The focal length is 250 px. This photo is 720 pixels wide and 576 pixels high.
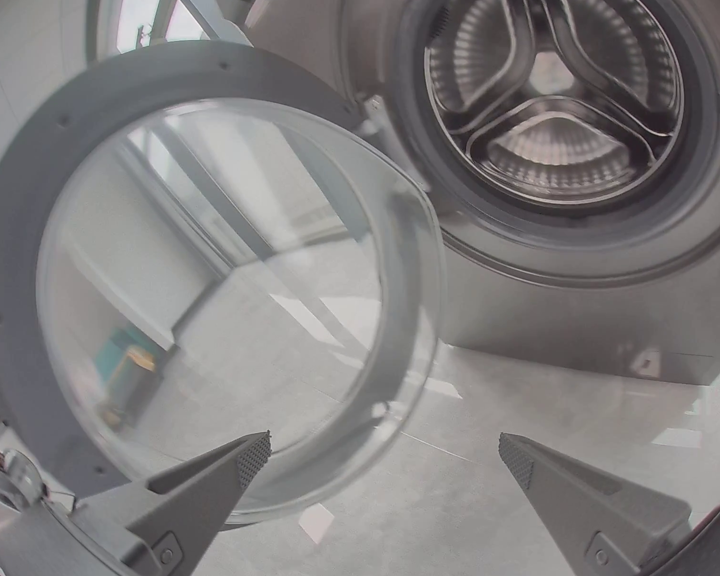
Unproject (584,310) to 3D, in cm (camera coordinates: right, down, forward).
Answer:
(31.7, 2.5, 26.9)

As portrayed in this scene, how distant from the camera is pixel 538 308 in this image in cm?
32.3

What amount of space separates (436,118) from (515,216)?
0.519ft

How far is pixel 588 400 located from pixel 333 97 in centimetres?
61.5

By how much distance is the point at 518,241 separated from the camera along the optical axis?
27.6cm

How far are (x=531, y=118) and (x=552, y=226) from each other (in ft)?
0.97

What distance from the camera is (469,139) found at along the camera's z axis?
471 millimetres

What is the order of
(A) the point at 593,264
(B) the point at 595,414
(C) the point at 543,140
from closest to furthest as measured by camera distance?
1. (A) the point at 593,264
2. (B) the point at 595,414
3. (C) the point at 543,140

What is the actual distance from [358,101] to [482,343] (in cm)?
48.9

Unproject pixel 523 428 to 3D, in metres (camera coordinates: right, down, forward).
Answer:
(0.299, 0.254, 0.355)

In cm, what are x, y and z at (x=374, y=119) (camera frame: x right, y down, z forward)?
(1.4, -20.4, 26.9)

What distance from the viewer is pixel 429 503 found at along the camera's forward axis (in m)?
0.35

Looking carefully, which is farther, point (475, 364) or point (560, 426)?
point (475, 364)

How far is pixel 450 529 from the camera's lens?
0.957ft

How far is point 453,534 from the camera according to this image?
0.28 metres

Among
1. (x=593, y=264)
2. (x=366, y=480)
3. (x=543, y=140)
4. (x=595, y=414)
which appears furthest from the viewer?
(x=366, y=480)

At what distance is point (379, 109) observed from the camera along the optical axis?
258 millimetres

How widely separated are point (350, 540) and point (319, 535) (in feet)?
0.28

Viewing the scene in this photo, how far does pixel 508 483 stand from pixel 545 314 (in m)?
0.30

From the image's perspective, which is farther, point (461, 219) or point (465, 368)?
point (465, 368)

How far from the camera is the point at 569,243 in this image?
22.9 centimetres

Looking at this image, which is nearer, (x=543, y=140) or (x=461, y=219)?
(x=461, y=219)

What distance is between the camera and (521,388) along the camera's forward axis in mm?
412
